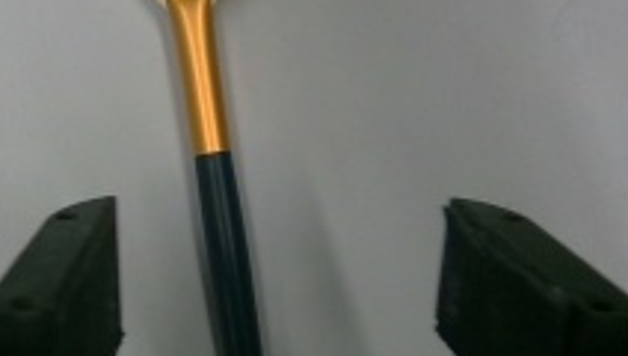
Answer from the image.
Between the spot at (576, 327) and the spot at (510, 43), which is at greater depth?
The spot at (510, 43).
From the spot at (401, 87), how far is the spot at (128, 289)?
2.8 inches.
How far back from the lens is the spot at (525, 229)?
3.6 inches.
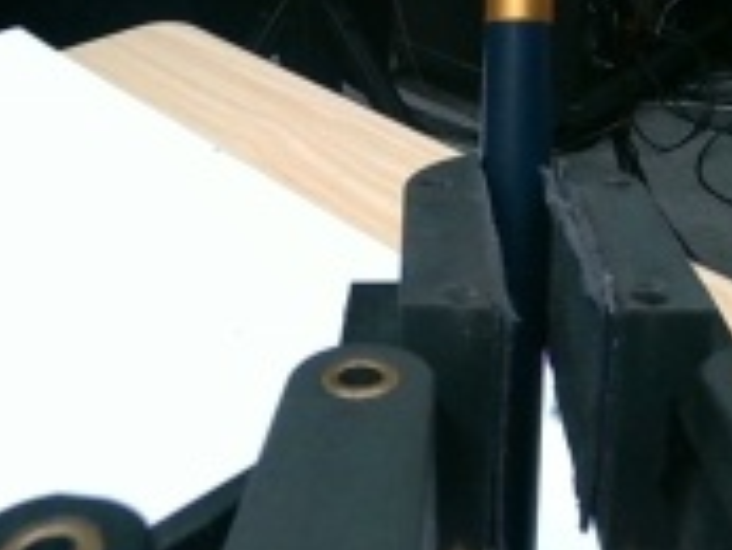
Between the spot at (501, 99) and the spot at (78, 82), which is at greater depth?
The spot at (78, 82).
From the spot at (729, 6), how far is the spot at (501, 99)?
76.1 inches.
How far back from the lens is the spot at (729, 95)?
72.5 inches.
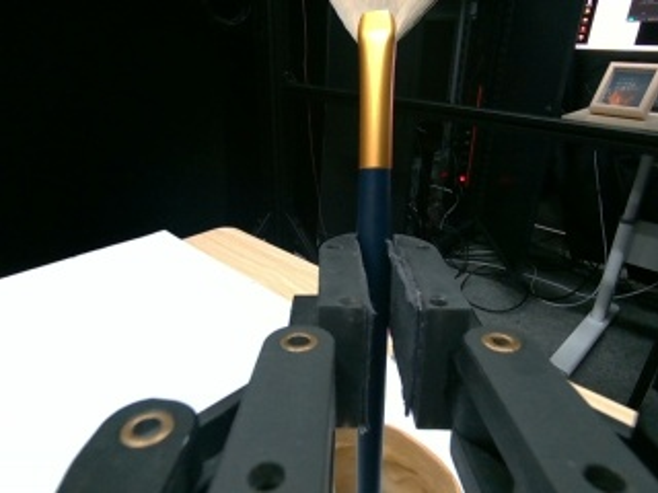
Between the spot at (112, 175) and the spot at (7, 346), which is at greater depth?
The spot at (112, 175).
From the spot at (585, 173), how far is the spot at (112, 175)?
63.6 inches.
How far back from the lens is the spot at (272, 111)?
57.6 inches.
